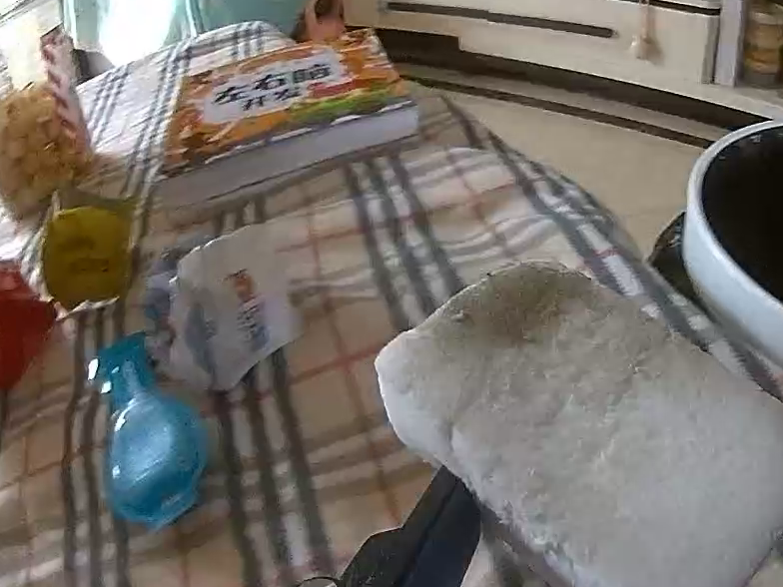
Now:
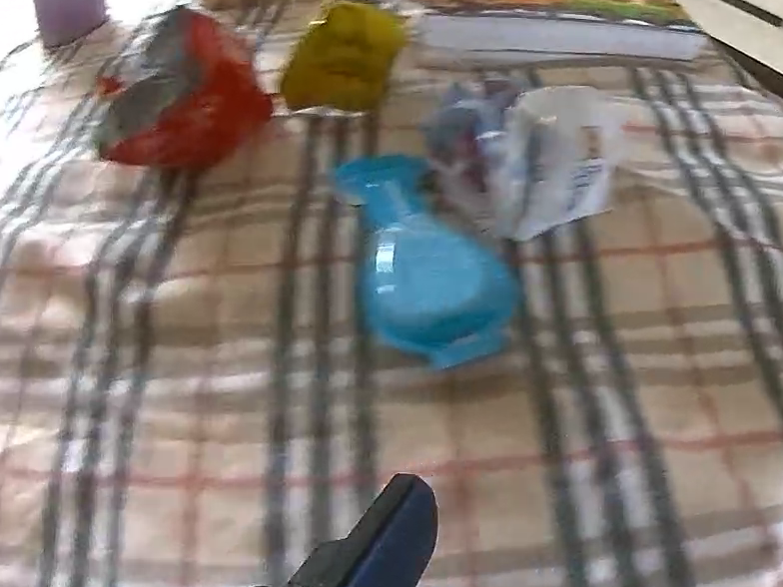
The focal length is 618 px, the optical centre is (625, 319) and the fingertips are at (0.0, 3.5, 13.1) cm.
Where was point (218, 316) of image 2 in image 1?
[28, 517]
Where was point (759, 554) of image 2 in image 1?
out of view
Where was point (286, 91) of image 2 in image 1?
[56, 296]
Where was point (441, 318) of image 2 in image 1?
[152, 487]
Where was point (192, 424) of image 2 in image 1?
out of view
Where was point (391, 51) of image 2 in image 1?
[118, 237]
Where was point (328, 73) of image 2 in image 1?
[73, 274]
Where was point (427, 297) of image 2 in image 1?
[137, 471]
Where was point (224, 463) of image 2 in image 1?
out of view
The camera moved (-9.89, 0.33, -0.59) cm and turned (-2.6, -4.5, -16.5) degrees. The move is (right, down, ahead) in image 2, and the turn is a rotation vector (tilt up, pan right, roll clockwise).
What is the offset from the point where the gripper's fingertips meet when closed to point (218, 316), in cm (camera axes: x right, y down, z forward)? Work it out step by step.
In image 1: (28, 517)
Lens distortion: too large to triangulate
Depth by eye ≈ 16.9 cm
Right of the camera ≈ -13.2 cm
Down from the camera ≈ -0.1 cm
From the fingertips = (right, down, depth) − fingertips = (-13.2, -0.1, 16.9) − (0.0, 3.5, 13.1) = (-13.2, -3.6, 3.8) cm
Is that point where the fingertips would close? no
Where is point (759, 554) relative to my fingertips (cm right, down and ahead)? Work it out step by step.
In image 1: out of view, so can't triangulate
Depth by eye ≈ 15.8 cm
Right of the camera ≈ 3.7 cm
Down from the camera ≈ 6.5 cm
From the fingertips = (right, down, depth) − fingertips = (3.7, 6.5, 15.8) − (0.0, 3.5, 13.1) = (3.7, 3.0, 2.7) cm
Is that point where the fingertips would close? no
